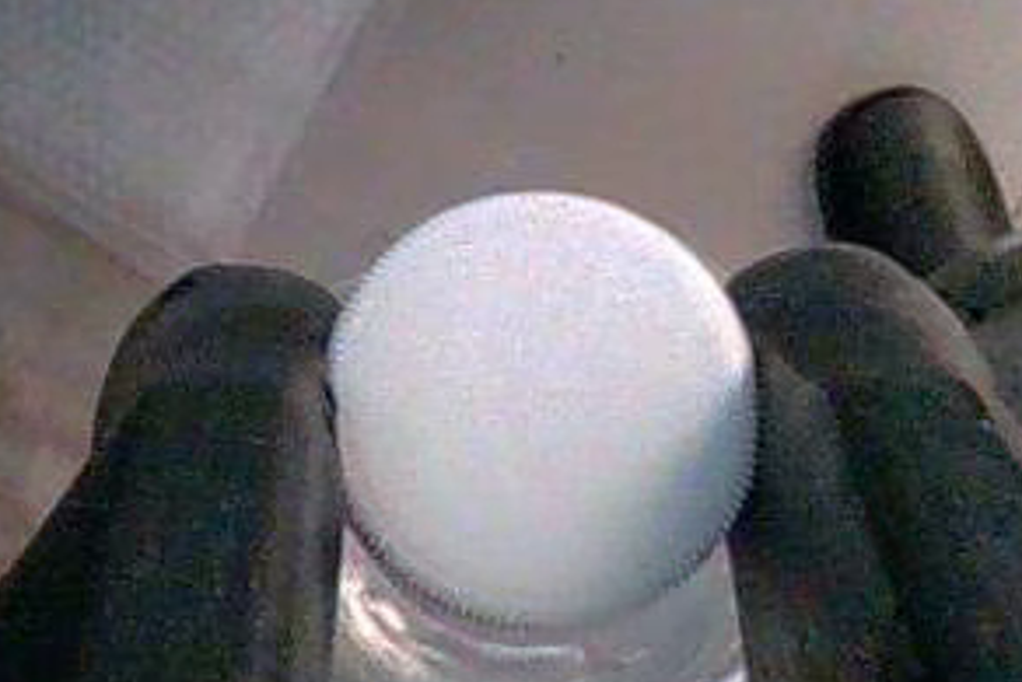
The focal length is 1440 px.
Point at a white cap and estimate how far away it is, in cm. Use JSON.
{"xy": [544, 382], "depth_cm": 8.8}
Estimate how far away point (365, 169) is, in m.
0.660
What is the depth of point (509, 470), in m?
0.087
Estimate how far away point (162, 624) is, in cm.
6.2
